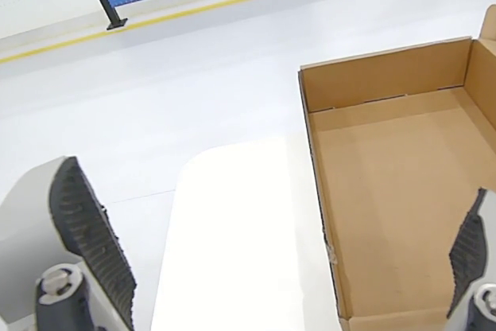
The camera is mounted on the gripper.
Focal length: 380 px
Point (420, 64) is 4.7 centimeters above the tabletop.
